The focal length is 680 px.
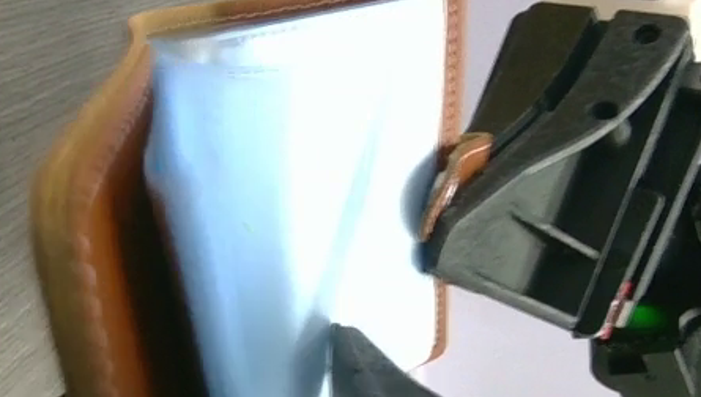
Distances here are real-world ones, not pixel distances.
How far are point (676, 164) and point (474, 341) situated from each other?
2.158 feet

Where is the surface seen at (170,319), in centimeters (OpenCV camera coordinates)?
(-2.2, 1.5, 8.2)

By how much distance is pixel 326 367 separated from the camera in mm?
138

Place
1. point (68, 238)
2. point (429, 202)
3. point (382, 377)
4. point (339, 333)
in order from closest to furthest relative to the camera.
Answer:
point (68, 238) < point (382, 377) < point (339, 333) < point (429, 202)

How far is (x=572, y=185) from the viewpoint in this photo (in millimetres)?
222

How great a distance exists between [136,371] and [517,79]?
0.594 feet

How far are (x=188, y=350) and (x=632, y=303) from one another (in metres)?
0.18

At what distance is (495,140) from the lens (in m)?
0.20

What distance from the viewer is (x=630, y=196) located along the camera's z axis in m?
0.22

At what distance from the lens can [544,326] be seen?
2.732 ft

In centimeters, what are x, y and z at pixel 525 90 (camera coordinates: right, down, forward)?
(5.3, -3.3, 22.3)

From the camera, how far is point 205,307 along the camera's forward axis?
84 millimetres

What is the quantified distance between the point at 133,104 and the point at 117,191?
1.2 centimetres

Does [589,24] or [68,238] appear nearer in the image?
[68,238]

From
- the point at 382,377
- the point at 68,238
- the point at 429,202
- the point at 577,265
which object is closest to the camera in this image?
the point at 68,238

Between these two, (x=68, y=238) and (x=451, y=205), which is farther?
(x=451, y=205)

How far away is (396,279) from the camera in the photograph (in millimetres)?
167

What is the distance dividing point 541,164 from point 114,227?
0.15 metres

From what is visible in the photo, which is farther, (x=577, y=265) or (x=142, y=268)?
(x=577, y=265)

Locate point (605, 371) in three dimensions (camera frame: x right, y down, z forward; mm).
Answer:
(124, 85, 344)

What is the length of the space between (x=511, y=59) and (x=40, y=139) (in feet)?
0.54

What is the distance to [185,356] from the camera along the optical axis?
0.279 feet

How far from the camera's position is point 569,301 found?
8.58 inches
